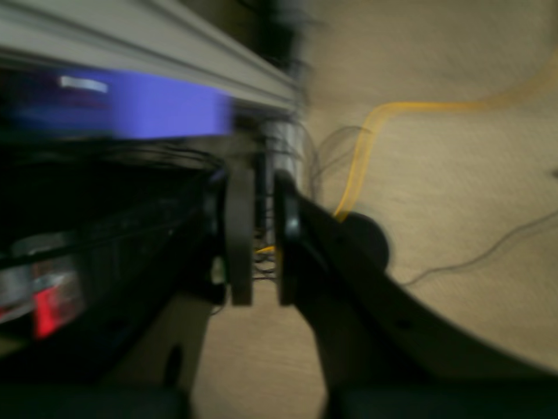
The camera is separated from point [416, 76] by 73.0 cm.
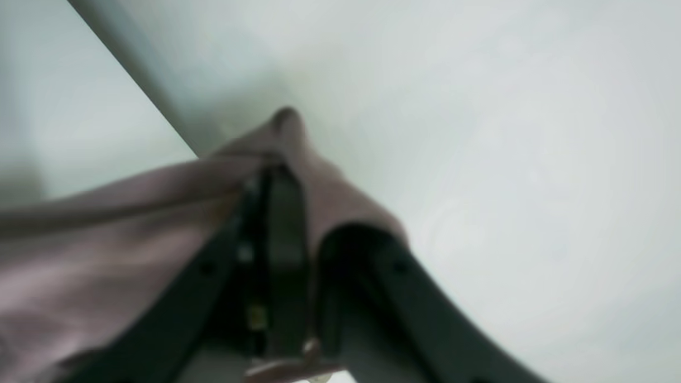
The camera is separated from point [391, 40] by 54.2 cm.
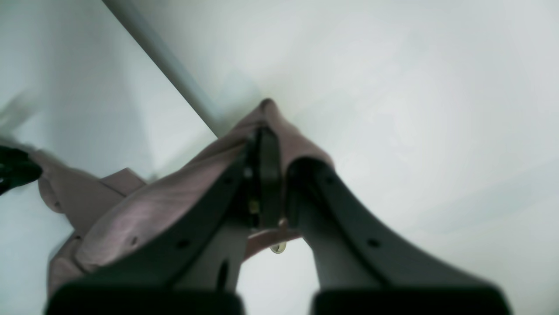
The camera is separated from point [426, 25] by 42.7 cm.
